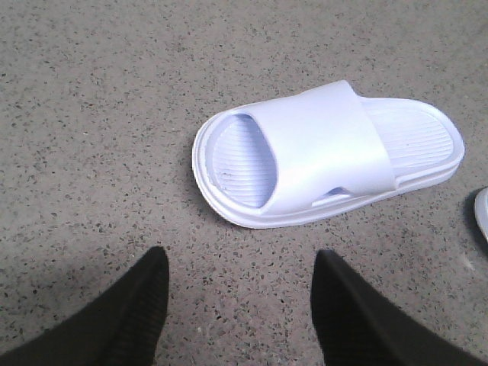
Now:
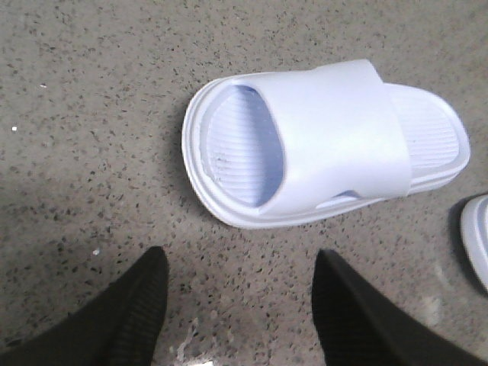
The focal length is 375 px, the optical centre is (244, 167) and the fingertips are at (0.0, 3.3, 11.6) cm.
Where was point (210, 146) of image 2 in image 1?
[216, 163]
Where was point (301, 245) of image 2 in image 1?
[308, 242]
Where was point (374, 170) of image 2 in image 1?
[357, 168]
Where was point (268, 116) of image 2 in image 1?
[262, 135]
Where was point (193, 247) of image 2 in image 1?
[211, 247]
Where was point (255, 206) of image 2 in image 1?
[258, 208]
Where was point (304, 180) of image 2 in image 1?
[296, 183]
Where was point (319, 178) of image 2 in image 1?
[308, 179]
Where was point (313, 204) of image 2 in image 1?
[308, 202]
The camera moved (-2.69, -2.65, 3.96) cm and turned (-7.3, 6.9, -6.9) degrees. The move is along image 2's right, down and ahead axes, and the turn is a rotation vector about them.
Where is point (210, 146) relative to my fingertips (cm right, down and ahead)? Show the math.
In image 1: (216, 163)
Lens distortion: small
Corrected for the turn = (216, 163) rotated by (7.3, -6.9, 6.9) degrees = (173, 108)
Disparity in y = 108 − 146 = -38 px
Pixels from centre = 108 − 167 = -59 px
Depth = (focal length × move down − pixels from centre × move ahead) ÷ disparity = (375 × (-2.65) − (-59) × 3.96) ÷ (-38) = (-993.75 − (-233.64)) ÷ (-38) = -760.11 ÷ (-38) = 20.0 cm
Right of the camera = (x − centre x) × depth ÷ focal length = (210 − 244) × 20.0 ÷ 375 = -1.8 cm
Down from the camera = (y − centre y) × depth ÷ focal length = (146 − 167) × 20.0 ÷ 375 = -1.1 cm
From the fingertips = (right, down, depth) − fingertips = (-1.8, -1.1, 20.0) − (0.0, 3.3, 11.6) = (-1.8, -4.4, 8.4) cm
Would the fingertips close on that exact spot? no
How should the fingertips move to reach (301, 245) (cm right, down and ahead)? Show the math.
In image 1: (308, 242)
Lens distortion: small
Corrected for the turn = (308, 242) rotated by (7.3, -6.9, 6.9) degrees = (255, 197)
Disparity in y = 197 − 245 = -48 px
Pixels from centre = 197 − 167 = 30 px
Depth = (focal length × move down − pixels from centre × move ahead) ÷ disparity = (375 × (-2.65) − 30 × 3.96) ÷ (-48) = (-993.75 − 118.8) ÷ (-48) = -1112.55 ÷ (-48) = 23.2 cm
Right of the camera = (x − centre x) × depth ÷ focal length = (301 − 244) × 23.2 ÷ 375 = 3.5 cm
Down from the camera = (y − centre y) × depth ÷ focal length = (245 − 167) × 23.2 ÷ 375 = 4.8 cm
From the fingertips = (right, down, depth) − fingertips = (3.5, 4.8, 23.2) − (0.0, 3.3, 11.6) = (3.5, 1.5, 11.6) cm
Would the fingertips close on that exact spot? no
